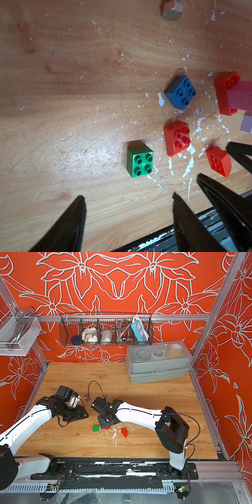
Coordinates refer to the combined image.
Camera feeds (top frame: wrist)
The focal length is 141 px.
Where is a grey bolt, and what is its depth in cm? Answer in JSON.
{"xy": [171, 9], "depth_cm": 16.0}
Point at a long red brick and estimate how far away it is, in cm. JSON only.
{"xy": [222, 93], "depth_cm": 23.7}
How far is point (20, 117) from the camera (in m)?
0.14
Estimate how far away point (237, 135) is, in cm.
30.2
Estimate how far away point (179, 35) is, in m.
0.19
